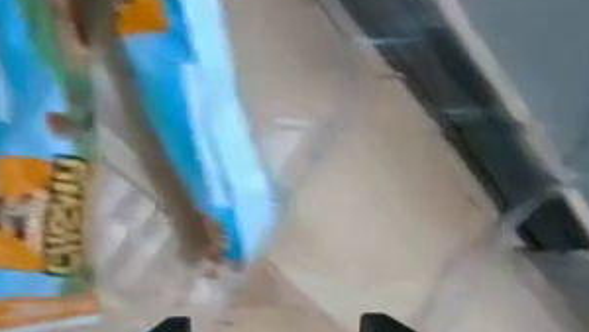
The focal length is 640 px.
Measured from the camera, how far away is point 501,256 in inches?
12.74

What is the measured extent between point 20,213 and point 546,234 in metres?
0.264

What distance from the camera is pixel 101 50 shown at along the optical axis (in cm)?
19.7

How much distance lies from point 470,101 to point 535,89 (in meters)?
0.036

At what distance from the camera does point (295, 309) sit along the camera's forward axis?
0.828ft

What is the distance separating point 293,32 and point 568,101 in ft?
0.509

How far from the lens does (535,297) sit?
1.125 feet

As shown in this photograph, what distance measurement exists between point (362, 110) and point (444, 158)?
0.174 ft

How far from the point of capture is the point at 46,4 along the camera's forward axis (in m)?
0.170

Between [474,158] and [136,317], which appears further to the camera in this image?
[474,158]

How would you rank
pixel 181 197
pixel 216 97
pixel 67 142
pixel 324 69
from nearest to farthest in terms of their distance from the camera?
pixel 67 142
pixel 216 97
pixel 181 197
pixel 324 69

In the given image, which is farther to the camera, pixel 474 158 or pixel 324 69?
pixel 474 158

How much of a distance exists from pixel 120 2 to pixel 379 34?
0.115 meters

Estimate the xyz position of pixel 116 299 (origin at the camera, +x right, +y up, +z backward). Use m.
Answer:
(-0.060, -0.045, -0.207)

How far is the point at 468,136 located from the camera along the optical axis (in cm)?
30.1

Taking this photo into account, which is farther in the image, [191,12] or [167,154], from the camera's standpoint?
[167,154]

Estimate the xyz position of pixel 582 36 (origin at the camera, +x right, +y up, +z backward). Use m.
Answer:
(0.131, 0.059, -0.318)

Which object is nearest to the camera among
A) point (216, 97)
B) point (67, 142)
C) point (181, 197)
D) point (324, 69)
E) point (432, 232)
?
point (67, 142)

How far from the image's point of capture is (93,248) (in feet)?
0.659

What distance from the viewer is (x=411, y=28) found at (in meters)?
0.271

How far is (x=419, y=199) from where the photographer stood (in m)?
0.288

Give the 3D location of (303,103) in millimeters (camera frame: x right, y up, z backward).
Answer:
(2, 23, -247)

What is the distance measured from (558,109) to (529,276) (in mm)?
85
